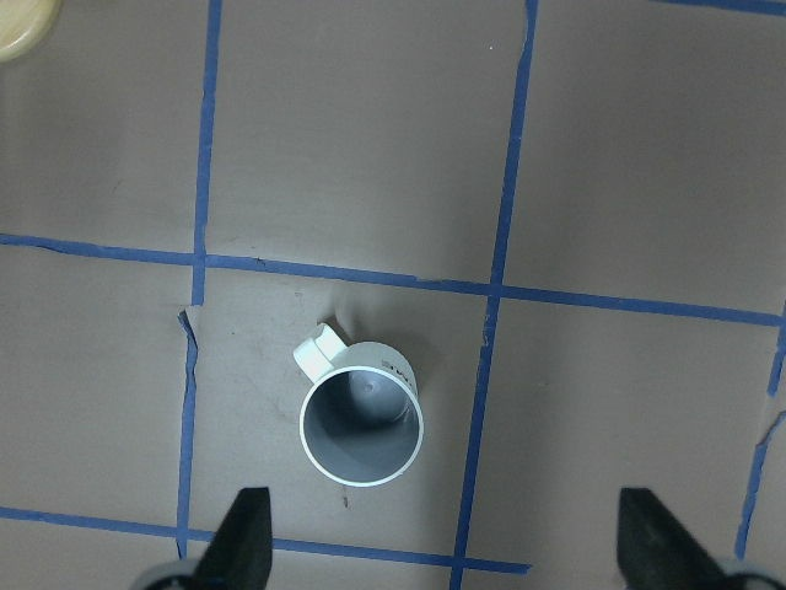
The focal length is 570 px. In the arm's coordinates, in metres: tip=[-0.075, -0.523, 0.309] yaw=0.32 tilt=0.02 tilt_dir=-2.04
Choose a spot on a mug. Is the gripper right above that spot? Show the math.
Mug: pixel (361, 414)
Spot straight below the gripper: (415, 322)
Error right in the image ≈ -0.046 m
Error up in the image ≈ -0.079 m
Image right, in the arm's axes = (cos(yaw), sin(yaw)) = (cos(0.32), sin(0.32)) = (0.949, 0.315)
Image up, in the arm's axes = (-sin(yaw), cos(yaw)) = (-0.315, 0.949)
Move = error right × image right + error up × image up = -0.046 × (0.949, 0.315) + (-0.079) × (-0.315, 0.949) = (-0.019, -0.089) m
New position = tip + move = (-0.075, -0.523) + (-0.019, -0.089) = (-0.094, -0.612) m
Length of the move = √((-0.019)² + (-0.089)²) = 0.091 m
Lined up (within 0.02 m)? 0.091 ≥ 0.02, so no
